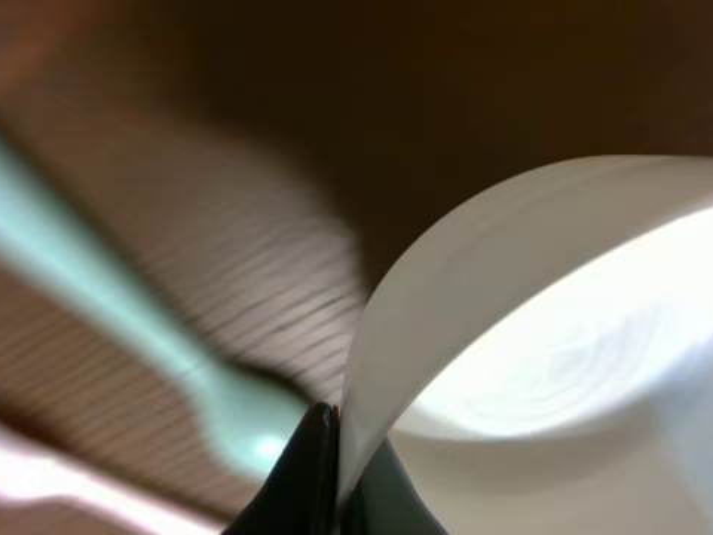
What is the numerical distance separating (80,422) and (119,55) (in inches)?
4.61

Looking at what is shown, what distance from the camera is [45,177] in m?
0.12

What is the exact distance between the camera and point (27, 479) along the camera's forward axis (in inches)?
5.98

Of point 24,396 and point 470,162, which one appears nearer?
point 470,162

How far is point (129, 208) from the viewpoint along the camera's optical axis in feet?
0.40

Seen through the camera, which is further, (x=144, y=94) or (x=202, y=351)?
(x=202, y=351)

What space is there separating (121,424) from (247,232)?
0.275 feet

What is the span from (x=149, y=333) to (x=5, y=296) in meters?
0.04

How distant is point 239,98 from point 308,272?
0.158 feet

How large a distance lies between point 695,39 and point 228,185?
4.44 inches

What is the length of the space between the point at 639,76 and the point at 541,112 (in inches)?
0.89

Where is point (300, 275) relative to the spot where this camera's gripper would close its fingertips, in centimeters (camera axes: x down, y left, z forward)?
(-3.2, 1.1, 3.8)

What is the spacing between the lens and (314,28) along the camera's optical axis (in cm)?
10.6

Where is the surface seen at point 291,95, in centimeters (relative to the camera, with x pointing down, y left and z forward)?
(-4.0, 1.5, 11.2)

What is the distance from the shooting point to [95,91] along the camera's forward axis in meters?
0.11

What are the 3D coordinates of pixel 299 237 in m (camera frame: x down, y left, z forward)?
(-0.008, 0.015, 0.128)

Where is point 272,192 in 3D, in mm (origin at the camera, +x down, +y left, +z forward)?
(-19, 21, 122)

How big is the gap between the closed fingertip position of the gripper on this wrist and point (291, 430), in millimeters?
56

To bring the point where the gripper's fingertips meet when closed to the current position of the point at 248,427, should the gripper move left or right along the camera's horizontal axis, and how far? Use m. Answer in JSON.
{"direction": "left", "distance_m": 0.029}

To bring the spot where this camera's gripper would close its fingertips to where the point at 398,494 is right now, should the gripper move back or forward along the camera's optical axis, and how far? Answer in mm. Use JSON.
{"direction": "back", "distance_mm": 34}

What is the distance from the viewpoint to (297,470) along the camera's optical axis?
0.07 m

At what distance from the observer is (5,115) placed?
111 mm

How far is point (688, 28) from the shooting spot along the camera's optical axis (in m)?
0.11

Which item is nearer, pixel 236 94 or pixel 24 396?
pixel 236 94

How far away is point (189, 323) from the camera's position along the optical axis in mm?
139
